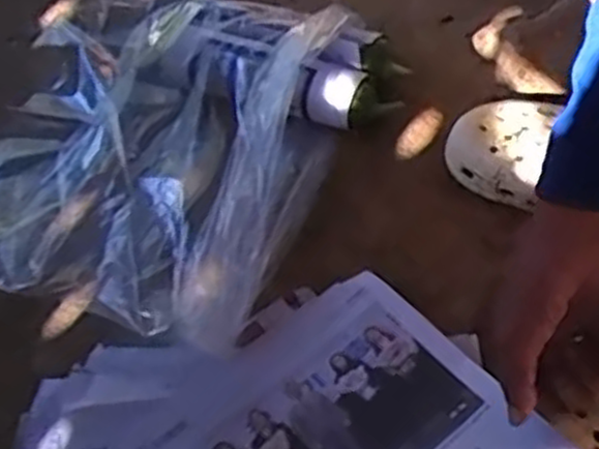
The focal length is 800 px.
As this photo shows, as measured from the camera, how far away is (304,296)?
2.083 ft

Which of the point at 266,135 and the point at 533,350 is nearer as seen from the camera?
the point at 533,350

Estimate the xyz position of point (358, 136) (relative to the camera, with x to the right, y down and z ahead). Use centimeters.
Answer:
(5.6, -7.8, 71.5)

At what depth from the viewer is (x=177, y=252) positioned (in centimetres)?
64.7

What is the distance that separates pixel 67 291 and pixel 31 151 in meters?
0.167

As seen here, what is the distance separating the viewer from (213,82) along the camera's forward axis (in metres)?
0.739

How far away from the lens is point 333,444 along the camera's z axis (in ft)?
1.781

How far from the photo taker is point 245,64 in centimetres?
73.5

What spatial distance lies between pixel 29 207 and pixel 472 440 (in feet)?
1.411

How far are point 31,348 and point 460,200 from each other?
0.361m

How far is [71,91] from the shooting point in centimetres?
82.3

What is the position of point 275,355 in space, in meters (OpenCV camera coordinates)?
(-0.014, 0.097, 0.595)

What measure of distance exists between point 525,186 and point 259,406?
0.264 m

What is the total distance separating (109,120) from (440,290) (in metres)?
0.335

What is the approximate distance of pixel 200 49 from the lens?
29.84 inches

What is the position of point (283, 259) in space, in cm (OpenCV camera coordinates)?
(-0.9, 2.9, 64.7)

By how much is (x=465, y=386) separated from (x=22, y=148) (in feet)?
1.535

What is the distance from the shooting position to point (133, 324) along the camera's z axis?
639 millimetres

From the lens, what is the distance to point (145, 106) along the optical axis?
0.777 m
